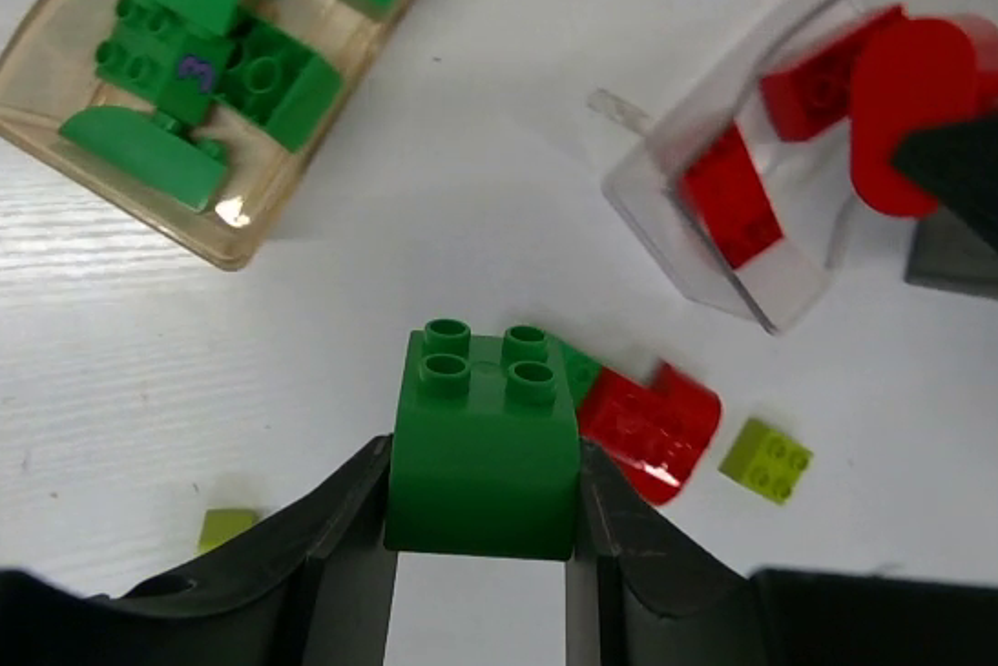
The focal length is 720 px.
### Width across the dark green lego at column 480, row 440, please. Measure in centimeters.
3.3cm.

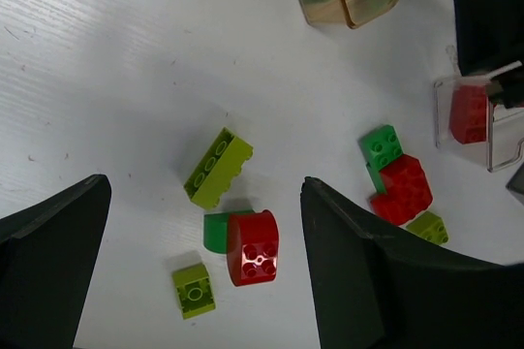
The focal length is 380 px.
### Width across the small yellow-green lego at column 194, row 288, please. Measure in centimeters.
3.1cm.

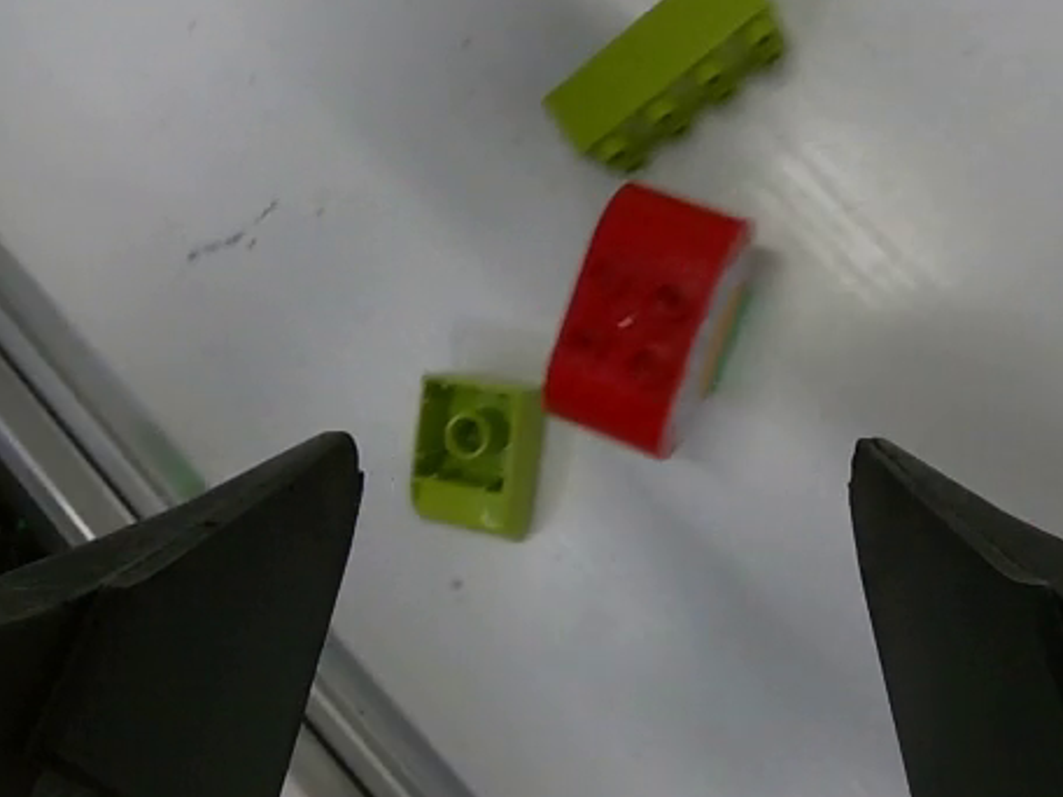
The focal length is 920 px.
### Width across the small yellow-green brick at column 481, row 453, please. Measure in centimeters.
3.6cm.

